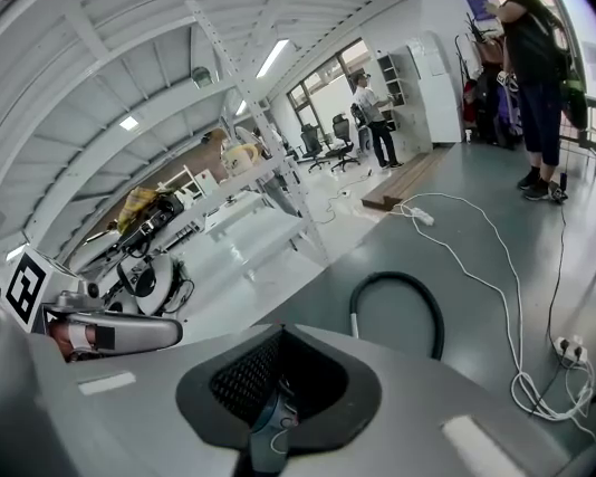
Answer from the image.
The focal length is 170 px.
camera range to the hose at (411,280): 76.0 cm
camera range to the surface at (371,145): 275.4 cm
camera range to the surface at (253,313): 116.9 cm
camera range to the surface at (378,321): 70.5 cm
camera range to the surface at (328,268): 108.4 cm
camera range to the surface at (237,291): 145.7 cm
